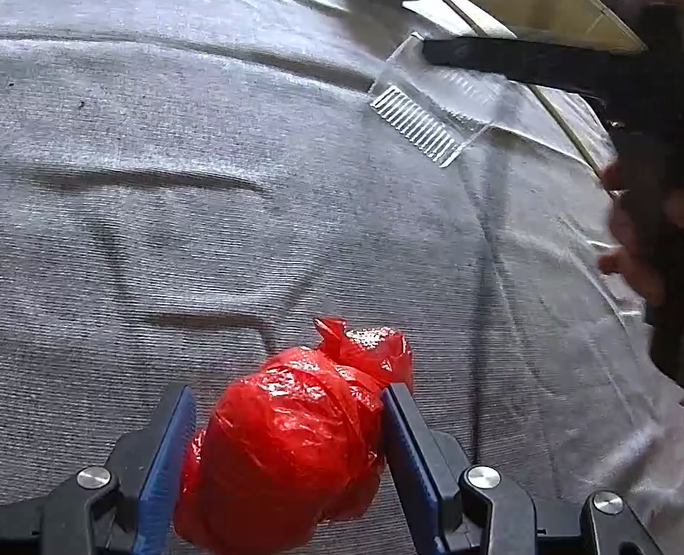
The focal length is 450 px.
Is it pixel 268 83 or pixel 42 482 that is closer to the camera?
pixel 42 482

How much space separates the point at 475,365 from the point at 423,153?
144 mm

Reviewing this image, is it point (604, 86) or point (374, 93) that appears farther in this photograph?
point (374, 93)

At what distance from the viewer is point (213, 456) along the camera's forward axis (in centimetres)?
8.9

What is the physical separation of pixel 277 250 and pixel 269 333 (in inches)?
1.59

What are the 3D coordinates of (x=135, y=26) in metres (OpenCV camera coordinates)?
(-0.128, -0.165, 0.231)

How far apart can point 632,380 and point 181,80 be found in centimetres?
38.2

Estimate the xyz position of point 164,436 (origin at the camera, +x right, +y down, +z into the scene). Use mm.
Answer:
(-38, 35, 86)

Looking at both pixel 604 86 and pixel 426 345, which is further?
pixel 426 345

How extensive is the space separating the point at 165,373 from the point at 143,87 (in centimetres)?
15.8

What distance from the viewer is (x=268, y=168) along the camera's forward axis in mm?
218

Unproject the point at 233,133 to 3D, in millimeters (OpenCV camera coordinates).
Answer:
(-56, -76, 220)

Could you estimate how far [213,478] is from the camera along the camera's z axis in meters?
0.087

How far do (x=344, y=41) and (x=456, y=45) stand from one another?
0.501ft

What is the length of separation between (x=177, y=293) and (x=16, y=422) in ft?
0.263

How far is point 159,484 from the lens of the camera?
7.4 cm

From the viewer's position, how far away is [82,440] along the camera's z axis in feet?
0.407

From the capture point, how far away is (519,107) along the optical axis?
1.378 feet

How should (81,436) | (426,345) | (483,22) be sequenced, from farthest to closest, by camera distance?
(483,22), (426,345), (81,436)

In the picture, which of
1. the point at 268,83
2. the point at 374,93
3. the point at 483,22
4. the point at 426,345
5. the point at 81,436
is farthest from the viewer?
the point at 483,22

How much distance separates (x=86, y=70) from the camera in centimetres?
19.6

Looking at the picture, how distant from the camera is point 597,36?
1240 millimetres

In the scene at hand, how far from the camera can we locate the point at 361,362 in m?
0.131
